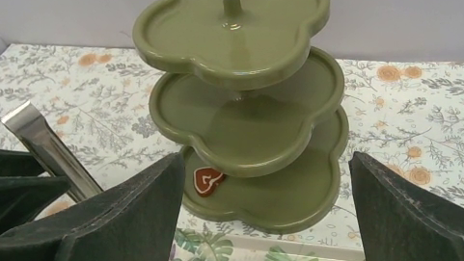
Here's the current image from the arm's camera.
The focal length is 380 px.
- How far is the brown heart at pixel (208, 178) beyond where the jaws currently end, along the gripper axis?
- roughly 20.3 cm
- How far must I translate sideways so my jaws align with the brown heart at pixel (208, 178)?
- left 9.0 cm
